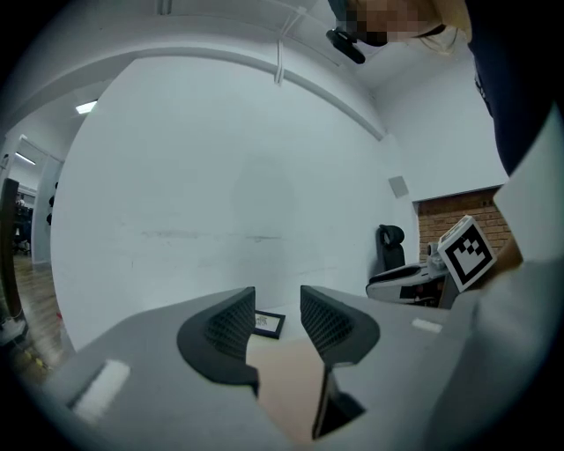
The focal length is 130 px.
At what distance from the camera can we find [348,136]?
2.816 feet

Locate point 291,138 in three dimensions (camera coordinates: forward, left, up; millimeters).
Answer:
(615, -64, 434)

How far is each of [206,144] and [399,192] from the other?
1.65 m

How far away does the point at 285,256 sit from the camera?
0.54 m

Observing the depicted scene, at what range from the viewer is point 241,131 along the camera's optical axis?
506 mm

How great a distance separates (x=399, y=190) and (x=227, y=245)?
1591 millimetres

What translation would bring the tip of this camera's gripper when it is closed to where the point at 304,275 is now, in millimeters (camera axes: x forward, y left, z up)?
(459, -107, -182)

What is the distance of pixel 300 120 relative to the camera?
660mm

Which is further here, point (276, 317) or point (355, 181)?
point (355, 181)

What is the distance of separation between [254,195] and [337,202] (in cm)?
46.3

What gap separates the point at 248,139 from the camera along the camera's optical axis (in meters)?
0.52

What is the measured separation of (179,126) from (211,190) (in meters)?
0.33

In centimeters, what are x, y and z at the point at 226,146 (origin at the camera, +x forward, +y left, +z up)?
(47.5, 21.0, 31.0)

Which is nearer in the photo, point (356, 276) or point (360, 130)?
point (356, 276)

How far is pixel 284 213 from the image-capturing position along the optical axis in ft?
1.82

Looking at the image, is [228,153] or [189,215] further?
[228,153]

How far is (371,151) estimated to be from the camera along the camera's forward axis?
1009 millimetres

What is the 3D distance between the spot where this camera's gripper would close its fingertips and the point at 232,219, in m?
0.40

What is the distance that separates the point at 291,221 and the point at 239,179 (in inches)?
10.74

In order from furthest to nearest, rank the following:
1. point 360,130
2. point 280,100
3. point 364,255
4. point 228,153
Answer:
point 360,130
point 364,255
point 280,100
point 228,153

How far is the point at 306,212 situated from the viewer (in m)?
0.60

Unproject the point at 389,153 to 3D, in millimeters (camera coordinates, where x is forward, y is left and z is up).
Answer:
(1112, -1220, 764)

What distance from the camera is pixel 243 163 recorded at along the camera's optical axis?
1.640ft

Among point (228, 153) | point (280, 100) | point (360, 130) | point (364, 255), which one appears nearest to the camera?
point (228, 153)

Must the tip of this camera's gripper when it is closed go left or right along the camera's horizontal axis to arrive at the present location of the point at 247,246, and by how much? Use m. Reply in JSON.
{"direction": "left", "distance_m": 0.125}

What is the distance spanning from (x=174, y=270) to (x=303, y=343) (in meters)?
0.46

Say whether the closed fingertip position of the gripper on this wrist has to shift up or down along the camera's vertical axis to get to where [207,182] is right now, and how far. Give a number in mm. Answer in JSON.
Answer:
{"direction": "up", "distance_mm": 199}
